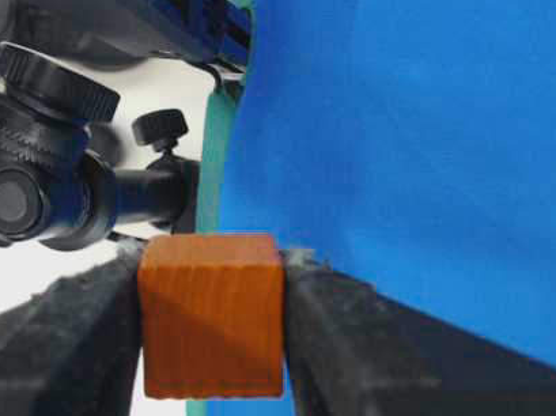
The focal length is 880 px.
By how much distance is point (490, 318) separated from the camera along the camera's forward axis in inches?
15.80

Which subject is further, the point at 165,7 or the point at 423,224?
the point at 423,224

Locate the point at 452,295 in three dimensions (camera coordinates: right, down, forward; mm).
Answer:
(78, 40, 404)

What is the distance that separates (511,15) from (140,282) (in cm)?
29.7

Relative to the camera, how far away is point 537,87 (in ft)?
1.300

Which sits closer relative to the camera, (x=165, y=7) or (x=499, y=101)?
(x=165, y=7)

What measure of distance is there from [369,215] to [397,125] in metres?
0.043

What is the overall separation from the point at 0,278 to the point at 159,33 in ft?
3.061

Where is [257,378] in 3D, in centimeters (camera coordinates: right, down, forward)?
(-0.4, 3.0, 15.2)

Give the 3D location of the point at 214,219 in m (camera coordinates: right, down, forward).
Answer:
(-0.029, 0.005, 0.401)

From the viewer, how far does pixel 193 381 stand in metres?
0.152

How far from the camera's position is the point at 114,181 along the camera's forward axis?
0.320 meters

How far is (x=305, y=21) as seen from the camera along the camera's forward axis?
0.408 m

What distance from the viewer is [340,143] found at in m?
0.411

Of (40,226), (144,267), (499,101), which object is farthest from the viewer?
(499,101)

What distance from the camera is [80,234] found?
0.313 meters

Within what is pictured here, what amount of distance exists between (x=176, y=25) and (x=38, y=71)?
0.058 metres

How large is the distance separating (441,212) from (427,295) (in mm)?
38

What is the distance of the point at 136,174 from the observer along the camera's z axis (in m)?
0.365

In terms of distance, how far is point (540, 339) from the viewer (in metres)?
0.397

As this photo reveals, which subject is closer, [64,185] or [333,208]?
[64,185]

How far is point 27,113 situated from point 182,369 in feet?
0.507

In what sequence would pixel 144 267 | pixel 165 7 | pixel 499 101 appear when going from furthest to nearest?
pixel 499 101 > pixel 165 7 > pixel 144 267
